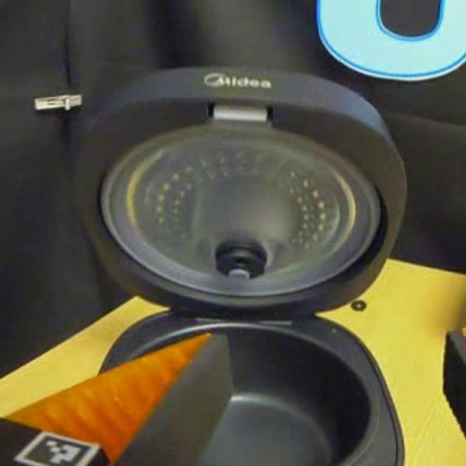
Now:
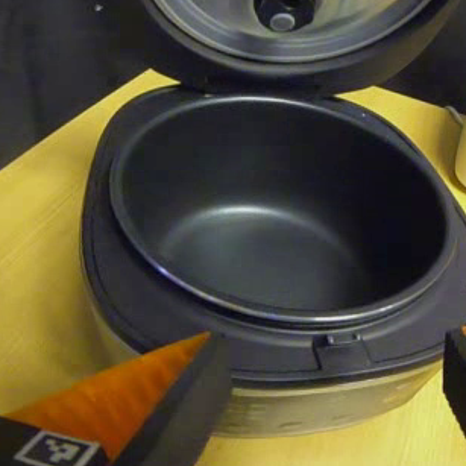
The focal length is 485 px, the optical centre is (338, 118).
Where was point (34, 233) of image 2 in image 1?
hidden
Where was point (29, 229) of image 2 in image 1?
hidden
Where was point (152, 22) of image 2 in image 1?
[133, 272]
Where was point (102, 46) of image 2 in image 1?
hidden
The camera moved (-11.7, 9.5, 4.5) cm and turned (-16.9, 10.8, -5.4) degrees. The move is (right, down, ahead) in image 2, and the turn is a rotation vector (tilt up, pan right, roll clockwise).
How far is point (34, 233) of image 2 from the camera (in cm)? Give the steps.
Same point in image 1: hidden, so can't triangulate
Estimated depth ≈ 35.0 cm
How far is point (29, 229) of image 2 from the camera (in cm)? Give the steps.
Same point in image 1: hidden, so can't triangulate
Estimated depth ≈ 35.1 cm
